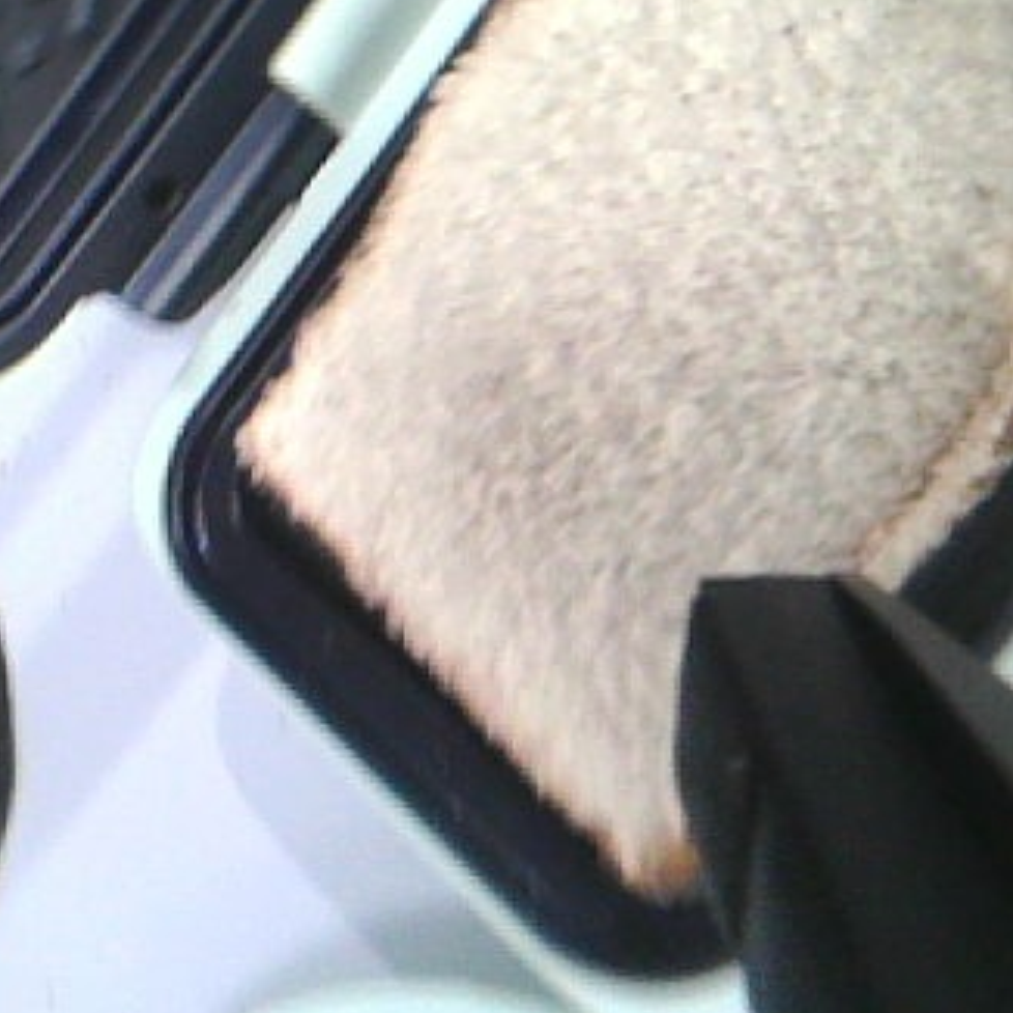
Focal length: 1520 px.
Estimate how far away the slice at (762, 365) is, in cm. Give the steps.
Actual size ≈ 10.8 cm
Opposite edges: (431, 112), (957, 514)
Size in the image = √((957 − 431)² + (514 − 112)²) = 662 px
Distance = focal length × actual size ÷ size in the image = 1520 × 10.8 ÷ 662 = 24.8 cm
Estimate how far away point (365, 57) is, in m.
0.28
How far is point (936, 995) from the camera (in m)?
0.07
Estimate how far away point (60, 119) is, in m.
0.27
